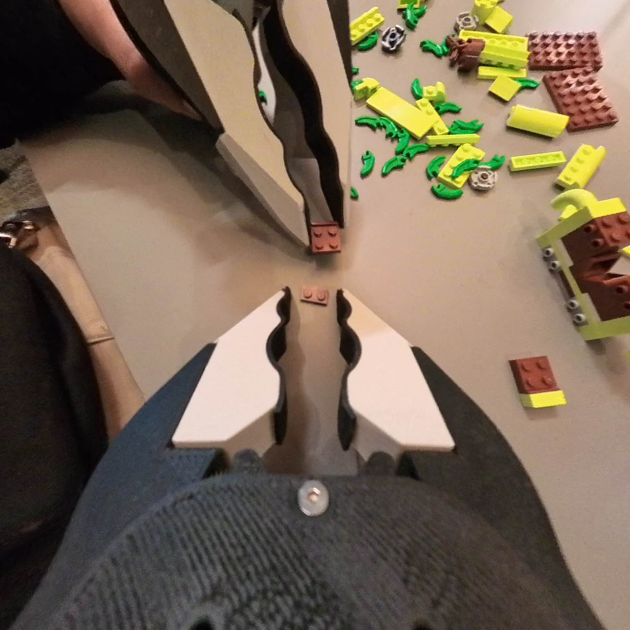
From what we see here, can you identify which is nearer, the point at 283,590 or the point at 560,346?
the point at 283,590

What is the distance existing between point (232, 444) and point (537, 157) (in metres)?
0.234

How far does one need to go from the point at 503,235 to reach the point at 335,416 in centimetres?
14.8

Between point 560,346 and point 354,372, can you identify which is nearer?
point 354,372

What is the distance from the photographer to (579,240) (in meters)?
0.137

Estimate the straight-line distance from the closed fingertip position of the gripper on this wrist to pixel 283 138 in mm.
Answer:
96

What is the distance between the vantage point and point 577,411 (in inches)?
5.40

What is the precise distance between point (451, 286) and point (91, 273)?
8.66 inches

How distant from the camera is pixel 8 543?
0.345 feet

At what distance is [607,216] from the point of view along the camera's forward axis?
0.416 feet

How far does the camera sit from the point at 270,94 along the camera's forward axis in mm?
194

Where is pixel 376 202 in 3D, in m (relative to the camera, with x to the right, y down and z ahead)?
(0.040, -0.072, 0.170)

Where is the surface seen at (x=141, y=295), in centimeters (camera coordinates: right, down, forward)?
(-10.5, -1.2, 16.0)

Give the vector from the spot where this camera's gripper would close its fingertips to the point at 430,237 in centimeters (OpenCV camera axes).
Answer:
(7.1, -3.4, 1.1)

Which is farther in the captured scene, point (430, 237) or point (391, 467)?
point (430, 237)

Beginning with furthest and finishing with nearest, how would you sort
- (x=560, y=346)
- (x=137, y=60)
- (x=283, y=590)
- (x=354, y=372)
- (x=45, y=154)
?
(x=45, y=154) → (x=560, y=346) → (x=137, y=60) → (x=354, y=372) → (x=283, y=590)

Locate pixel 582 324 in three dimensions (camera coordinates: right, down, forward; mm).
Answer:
(146, 5, 145)

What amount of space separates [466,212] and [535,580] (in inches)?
6.91

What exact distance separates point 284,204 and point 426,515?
127 mm

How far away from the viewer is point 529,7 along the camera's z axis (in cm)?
20.5

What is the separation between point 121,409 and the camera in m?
0.163

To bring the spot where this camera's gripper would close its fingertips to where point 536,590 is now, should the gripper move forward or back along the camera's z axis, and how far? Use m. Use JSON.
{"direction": "back", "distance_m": 0.113}

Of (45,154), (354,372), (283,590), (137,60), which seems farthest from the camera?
(45,154)

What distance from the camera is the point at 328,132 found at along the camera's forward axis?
0.126 metres

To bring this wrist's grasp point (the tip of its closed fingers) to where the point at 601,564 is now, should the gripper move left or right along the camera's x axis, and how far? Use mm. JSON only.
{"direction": "right", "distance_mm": 131}

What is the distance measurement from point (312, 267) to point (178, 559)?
0.455 feet

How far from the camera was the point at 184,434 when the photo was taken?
64 mm
